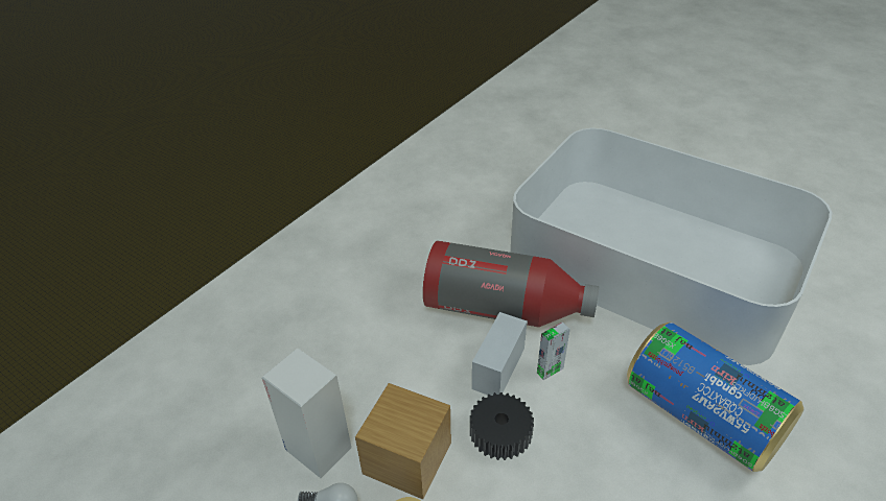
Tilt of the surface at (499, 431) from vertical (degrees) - 90°
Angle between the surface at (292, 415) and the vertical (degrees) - 0°
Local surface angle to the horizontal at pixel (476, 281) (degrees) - 45°
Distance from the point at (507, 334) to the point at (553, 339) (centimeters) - 4.4 cm
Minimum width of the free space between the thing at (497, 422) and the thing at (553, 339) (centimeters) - 4.0 cm
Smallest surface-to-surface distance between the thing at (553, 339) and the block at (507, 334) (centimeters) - 2.0 cm
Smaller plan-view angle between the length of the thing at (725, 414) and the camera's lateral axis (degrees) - 46°
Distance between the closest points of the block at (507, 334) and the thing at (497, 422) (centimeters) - 0.6 cm
